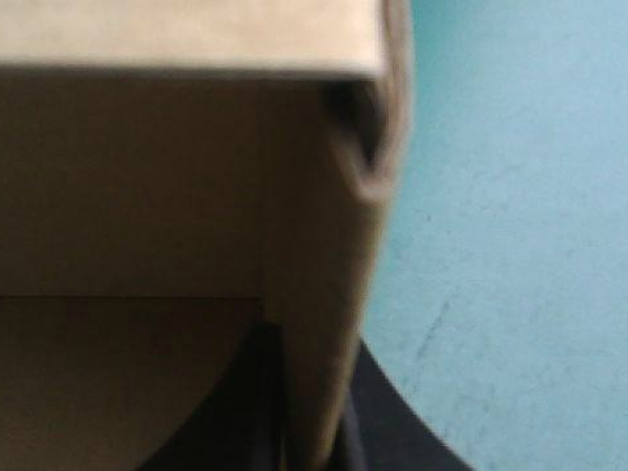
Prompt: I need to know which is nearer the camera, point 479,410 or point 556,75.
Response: Point 479,410

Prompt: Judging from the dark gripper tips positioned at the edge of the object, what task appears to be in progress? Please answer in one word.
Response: Grasping

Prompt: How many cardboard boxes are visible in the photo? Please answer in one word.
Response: One

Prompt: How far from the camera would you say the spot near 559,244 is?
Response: ~25.5 cm

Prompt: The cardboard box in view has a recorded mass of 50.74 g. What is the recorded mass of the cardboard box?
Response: The recorded mass of the cardboard box is 50.74 g.

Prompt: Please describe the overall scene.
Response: The photo is a blurry close-up of a brown cardboard box, with its shadowed interior on the left and a folded edge near the centre. A pale blue-green surface with faint dark marks fills the right side. Dark, pointed shapes that appear to be gripper tips meet the box wall at the bottom.

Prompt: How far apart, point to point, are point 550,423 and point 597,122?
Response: ~14.2 cm

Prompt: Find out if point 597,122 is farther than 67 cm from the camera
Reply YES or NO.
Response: NO

